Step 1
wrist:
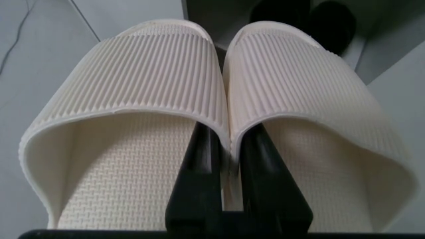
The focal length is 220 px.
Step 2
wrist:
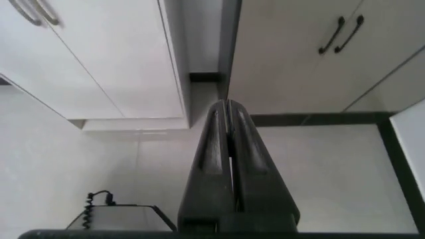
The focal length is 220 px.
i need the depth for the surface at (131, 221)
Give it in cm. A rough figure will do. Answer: The camera's distance to the surface at (131, 221) comes out to 71 centimetres.
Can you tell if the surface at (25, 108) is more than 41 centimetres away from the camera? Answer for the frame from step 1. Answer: yes
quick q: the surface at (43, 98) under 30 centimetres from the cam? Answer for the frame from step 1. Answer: no
